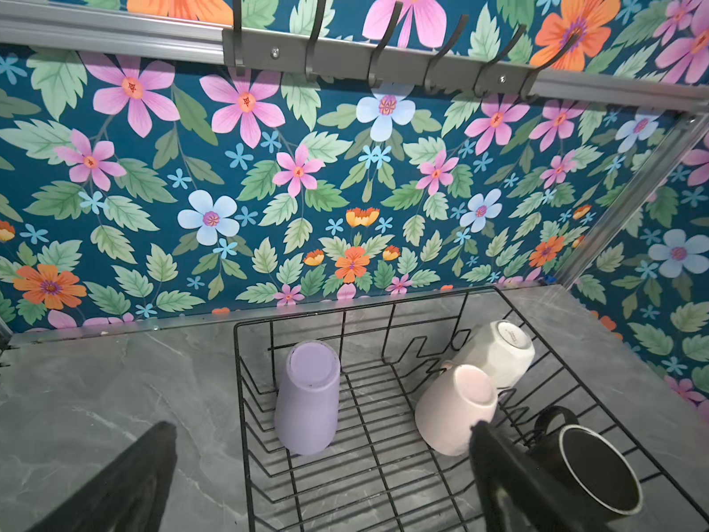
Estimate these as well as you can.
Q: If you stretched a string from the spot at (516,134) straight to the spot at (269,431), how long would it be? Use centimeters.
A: 58.6 cm
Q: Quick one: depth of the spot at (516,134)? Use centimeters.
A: 52.8 cm
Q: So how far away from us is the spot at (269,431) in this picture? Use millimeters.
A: 404 mm
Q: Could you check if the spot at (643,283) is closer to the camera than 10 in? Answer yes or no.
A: no
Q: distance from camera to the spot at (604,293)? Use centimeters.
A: 77.3 cm
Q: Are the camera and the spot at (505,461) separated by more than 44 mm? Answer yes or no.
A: yes
